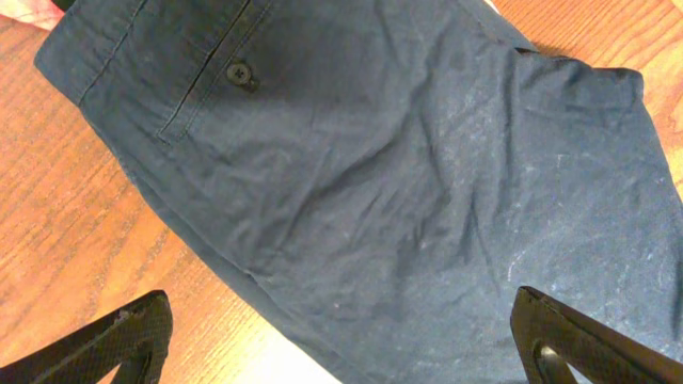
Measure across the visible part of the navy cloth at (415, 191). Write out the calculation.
True span ≈ 39.8 cm
Endpoints: (140, 191), (674, 191)
Apparent span = 674 - 140 = 534 px
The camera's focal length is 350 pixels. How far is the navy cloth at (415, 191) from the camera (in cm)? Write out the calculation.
Distance = focal length * true span / apparent span = 350 * 39.8 / 534 = 26.1 cm
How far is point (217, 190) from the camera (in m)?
0.246
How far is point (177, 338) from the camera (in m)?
0.257
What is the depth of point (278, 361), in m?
0.262
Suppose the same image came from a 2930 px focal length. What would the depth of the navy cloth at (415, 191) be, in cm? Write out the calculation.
Distance = focal length * true span / apparent span = 2930 * 39.8 / 534 = 218.4 cm
